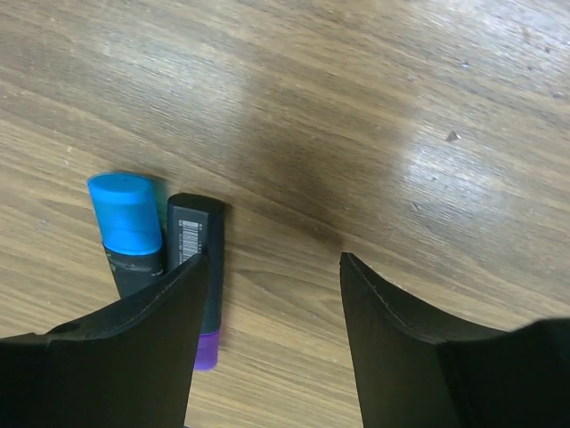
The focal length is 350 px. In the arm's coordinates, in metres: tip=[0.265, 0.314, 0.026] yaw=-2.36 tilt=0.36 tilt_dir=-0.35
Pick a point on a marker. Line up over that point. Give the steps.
Marker: at (121, 195)
Spot straight below the gripper: (278, 244)
Offset right in the picture ≈ -0.060 m
Offset up in the picture ≈ 0.029 m
Picture right, in the arm's axes = (cos(yaw), sin(yaw)) = (cos(-2.36), sin(-2.36)) = (-0.710, -0.704)
Picture up, in the arm's axes = (-sin(yaw), cos(yaw)) = (0.704, -0.710)
Move = offset right · picture right + offset up · picture up = -0.060 · (-0.710, -0.704) + 0.029 · (0.704, -0.710) = (0.063, 0.022) m
Goal = tip + move = (0.265, 0.314) + (0.063, 0.022) = (0.328, 0.336) m
Distance to move = √(0.063² + 0.022²) = 0.067 m
Lined up before the move (within 0.02 m)? 0.067 ≥ 0.02, so no
